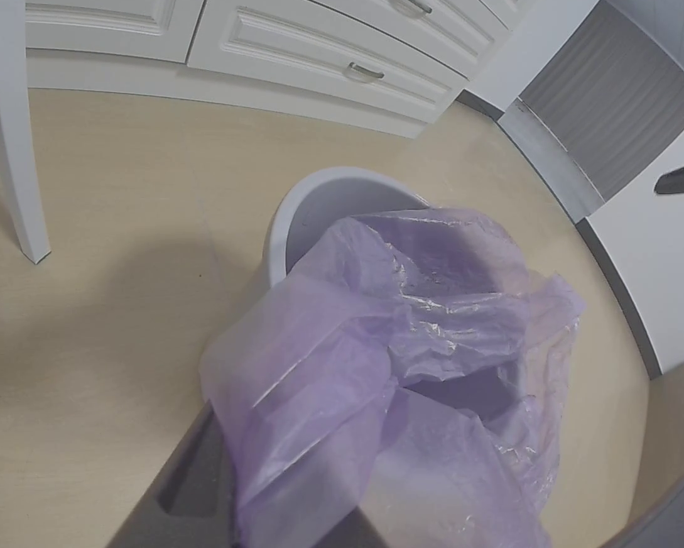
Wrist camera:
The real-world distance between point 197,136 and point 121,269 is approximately 30 centimeters.
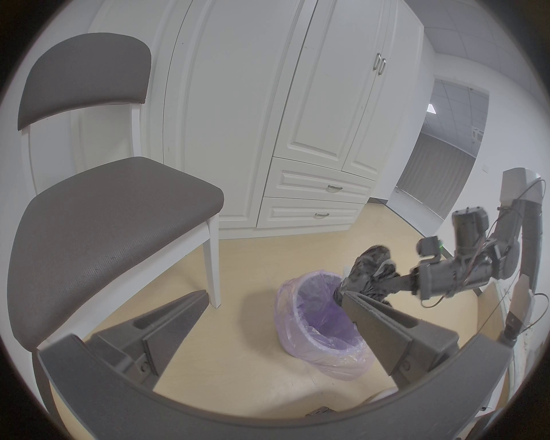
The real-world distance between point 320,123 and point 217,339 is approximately 88 centimeters.
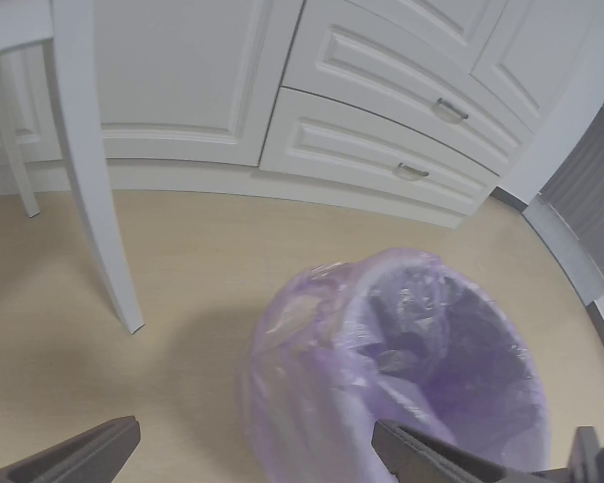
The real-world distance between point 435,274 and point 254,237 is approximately 38 centimeters.
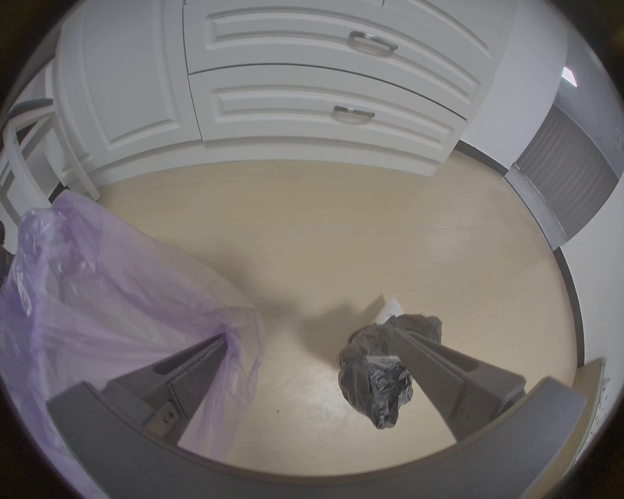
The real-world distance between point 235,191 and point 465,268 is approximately 63 centimeters.
